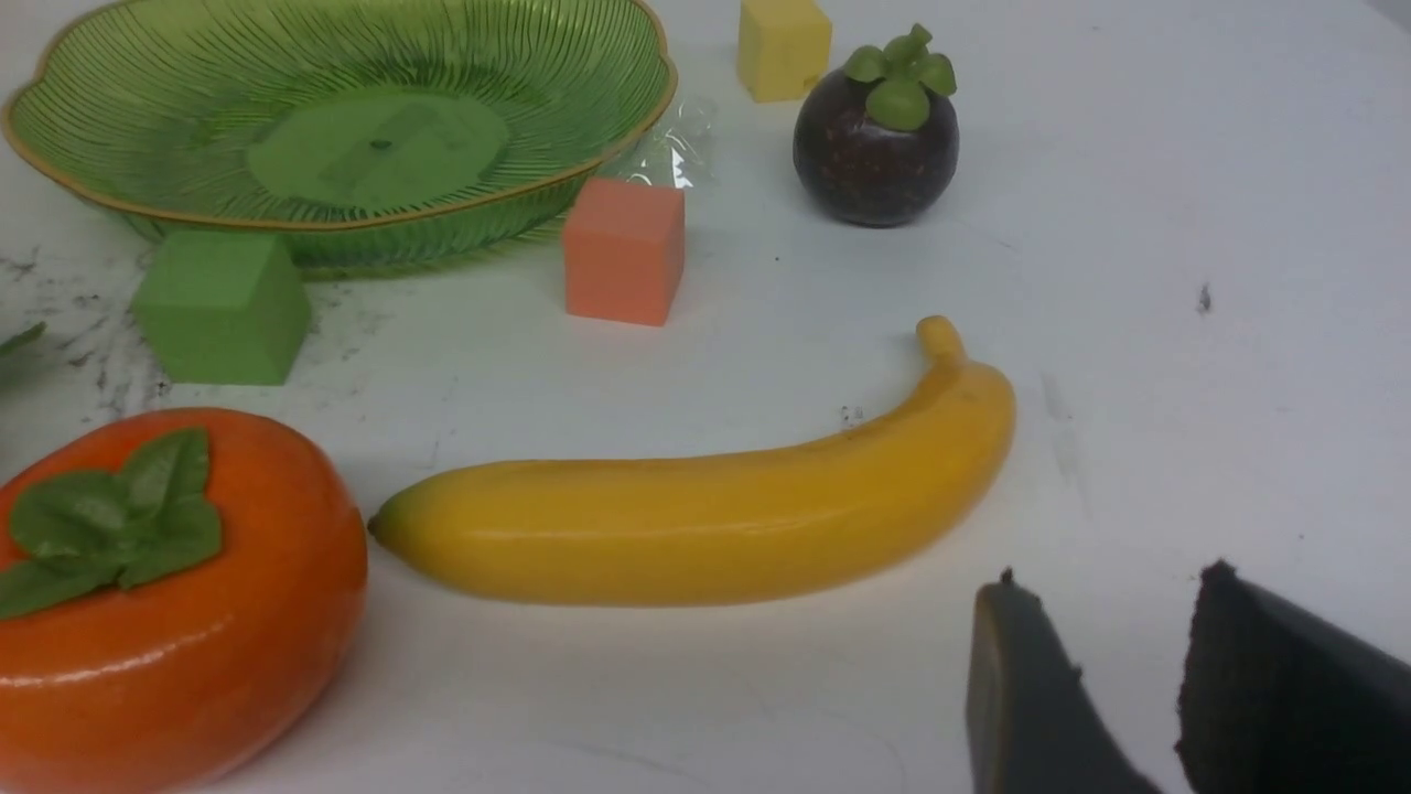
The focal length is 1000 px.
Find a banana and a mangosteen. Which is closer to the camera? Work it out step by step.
Banana: at (762, 525), depth ≈ 25.5 cm
Mangosteen: at (874, 130), depth ≈ 37.2 cm
Compare the depths: 25.5 < 37.2
Answer: banana
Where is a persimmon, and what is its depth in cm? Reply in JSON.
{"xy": [183, 547], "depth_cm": 20.3}
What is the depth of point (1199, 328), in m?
0.367
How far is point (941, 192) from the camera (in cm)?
40.0
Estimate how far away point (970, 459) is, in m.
0.280
